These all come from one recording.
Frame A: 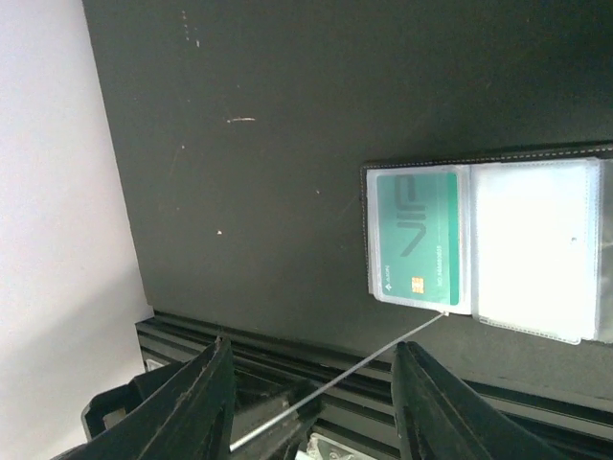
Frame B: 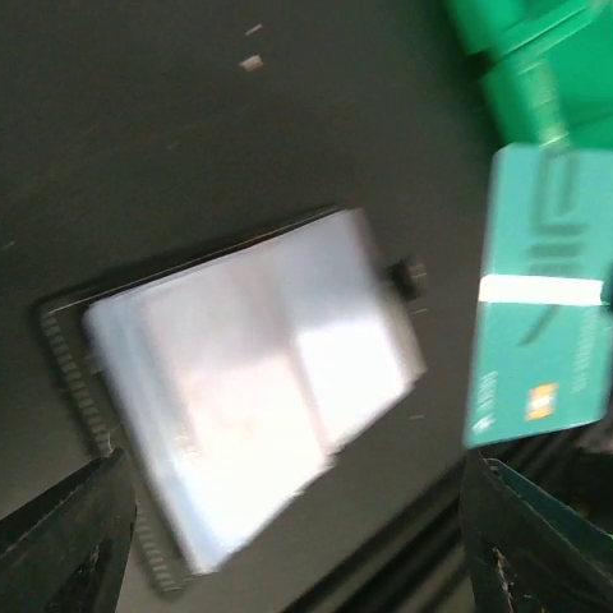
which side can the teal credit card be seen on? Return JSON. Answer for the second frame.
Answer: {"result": "right"}
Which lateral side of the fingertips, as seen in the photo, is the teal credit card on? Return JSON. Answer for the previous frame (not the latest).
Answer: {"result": "right"}
